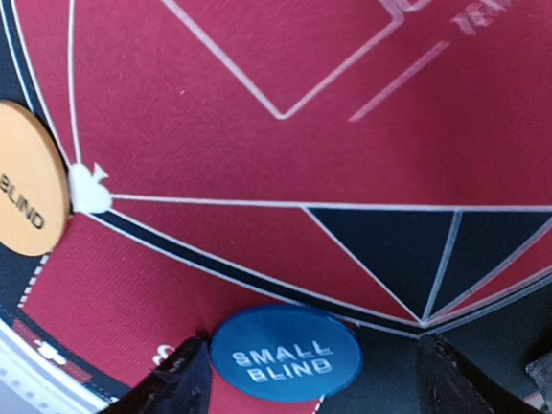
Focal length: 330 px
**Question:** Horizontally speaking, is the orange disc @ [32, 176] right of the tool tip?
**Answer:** No

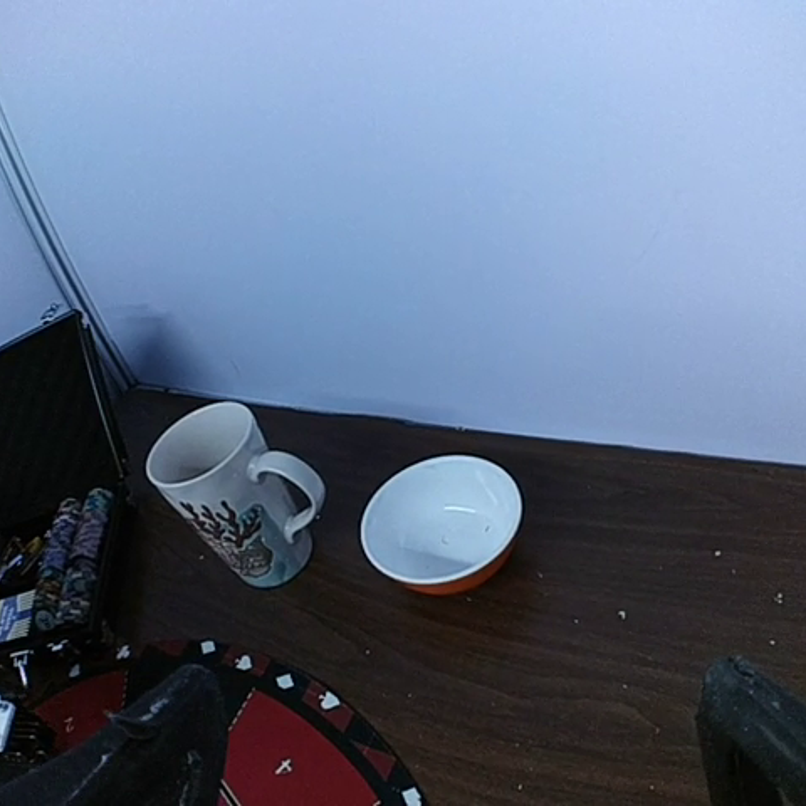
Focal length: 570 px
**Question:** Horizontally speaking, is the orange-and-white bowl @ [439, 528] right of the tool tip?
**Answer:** No

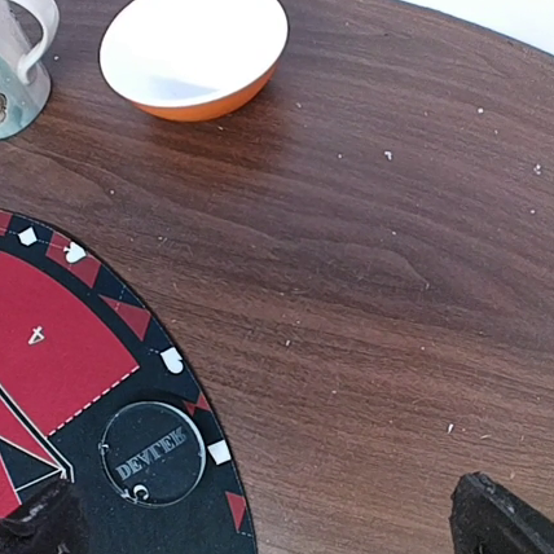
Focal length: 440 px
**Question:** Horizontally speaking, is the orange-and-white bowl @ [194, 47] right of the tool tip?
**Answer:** No

